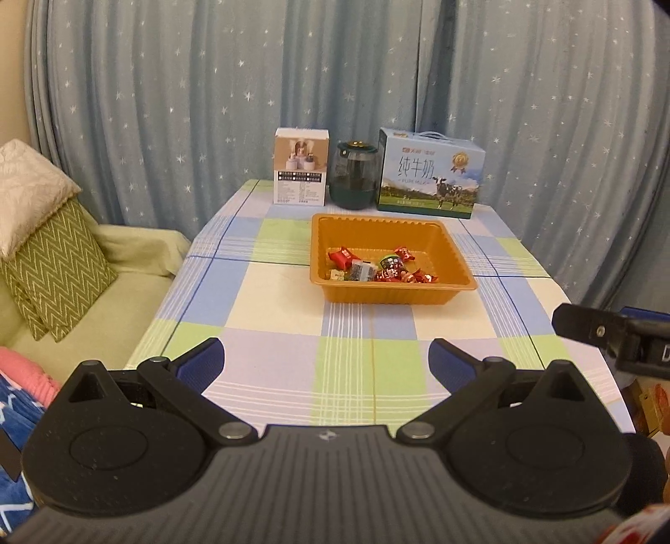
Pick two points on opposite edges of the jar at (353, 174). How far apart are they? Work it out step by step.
Physical size: about 11.0 cm
Endpoints: (334, 172), (376, 177)
Apparent size = sqrt((376 - 334)^2 + (177 - 172)^2) = 42 px
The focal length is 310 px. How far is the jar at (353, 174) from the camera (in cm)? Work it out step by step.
Depth = focal length * physical size / apparent size = 310 * 11.0 / 42 = 81.2 cm
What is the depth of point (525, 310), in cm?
52.0
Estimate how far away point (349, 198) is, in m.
0.793
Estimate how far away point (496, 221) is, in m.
0.833
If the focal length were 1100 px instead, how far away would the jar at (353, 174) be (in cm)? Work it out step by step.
Depth = focal length * physical size / apparent size = 1100 * 11.0 / 42 = 288.1 cm
